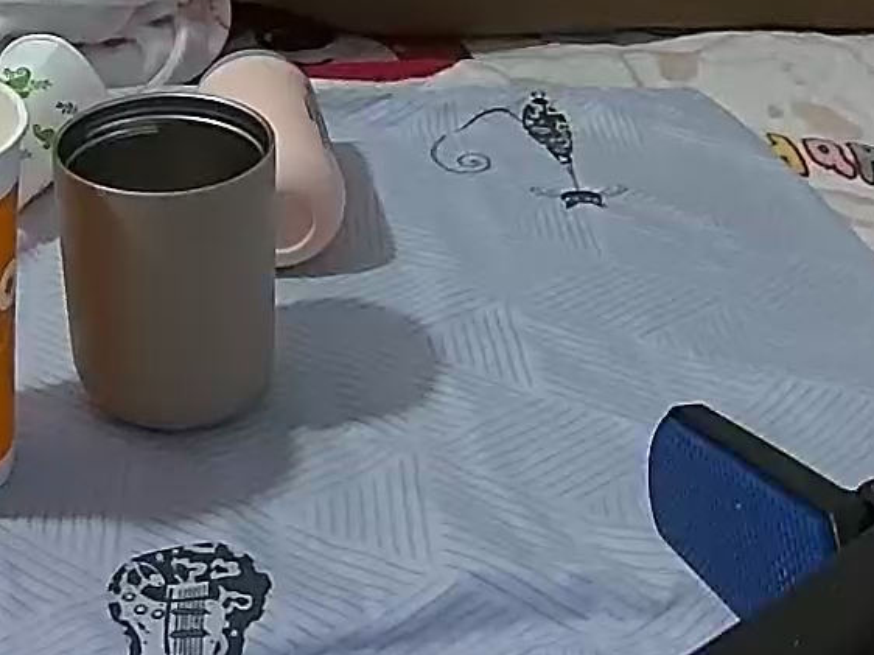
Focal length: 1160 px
Q: Would tapping the taupe metal tumbler from the right move it closer to the middle of the image? Answer in JSON.
A: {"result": "no"}
Q: Suppose the arm on whichever side of the frame is closer handles the taupe metal tumbler. Is that the right-side arm? Answer in JSON.
A: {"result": "no"}
